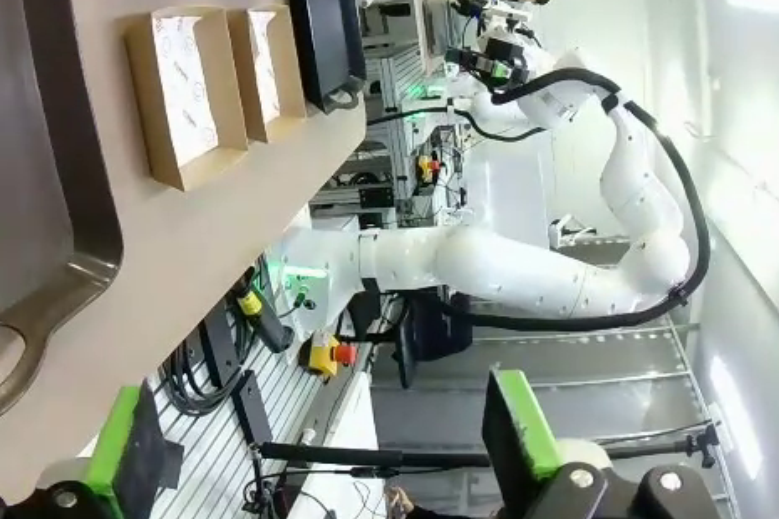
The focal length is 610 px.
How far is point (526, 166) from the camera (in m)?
2.572
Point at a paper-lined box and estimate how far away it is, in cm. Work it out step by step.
Position in the image: (278, 77)
Opposite edges: (257, 8), (280, 138)
Apparent size = √((280 - 257)² + (138 - 8)²) = 132 px
True size ≈ 15.2 cm
Depth = focal length · true size / apparent size = 610 · 15.2 / 132 = 70.2 cm
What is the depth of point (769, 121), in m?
2.450
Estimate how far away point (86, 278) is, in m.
0.372
